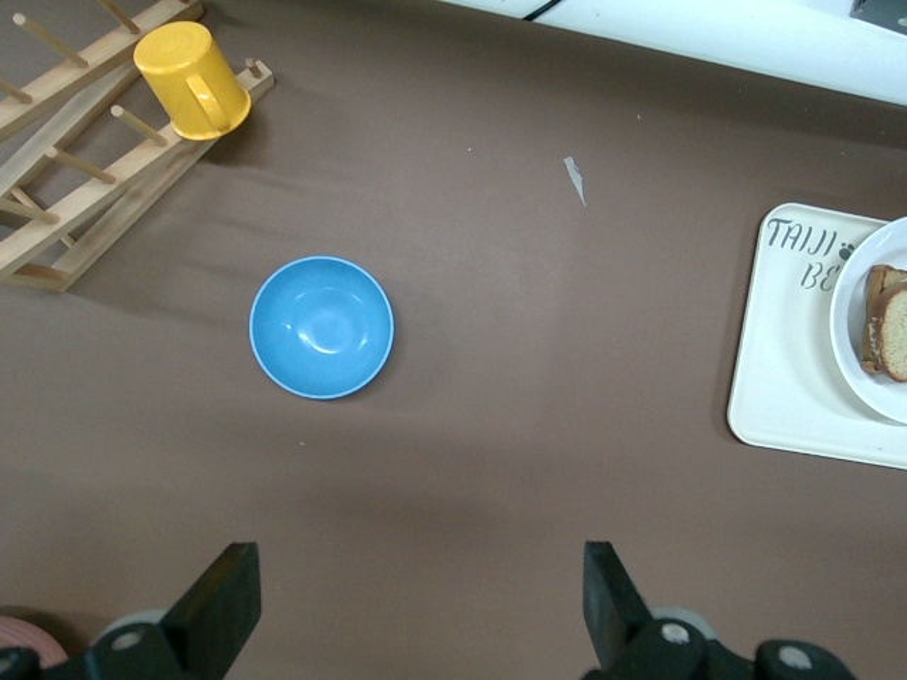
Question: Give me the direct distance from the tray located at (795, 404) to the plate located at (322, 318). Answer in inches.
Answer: The plate located at (322, 318) lies at a distance from the tray located at (795, 404) of about 20.2 in.

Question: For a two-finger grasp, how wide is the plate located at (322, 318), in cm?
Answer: The real-world width of the plate located at (322, 318) is close to 13.3 cm.

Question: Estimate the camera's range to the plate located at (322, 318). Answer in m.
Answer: Along the camera's viewing axis, the plate located at (322, 318) is 0.549 m out.

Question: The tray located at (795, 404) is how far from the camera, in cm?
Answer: In camera coordinates, the tray located at (795, 404) has a depth of 59.4 cm.

